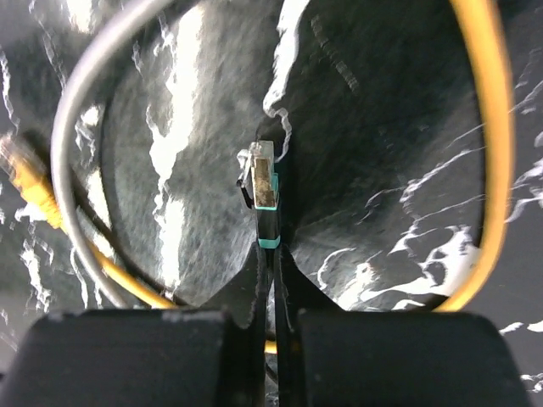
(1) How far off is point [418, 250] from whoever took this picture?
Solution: It's about 13.4 cm away.
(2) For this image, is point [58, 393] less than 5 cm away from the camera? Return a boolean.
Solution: true
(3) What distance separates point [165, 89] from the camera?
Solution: Point [165, 89] sits about 11.7 cm away.
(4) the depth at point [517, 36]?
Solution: About 8.5 cm.
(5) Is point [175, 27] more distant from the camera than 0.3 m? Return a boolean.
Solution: false
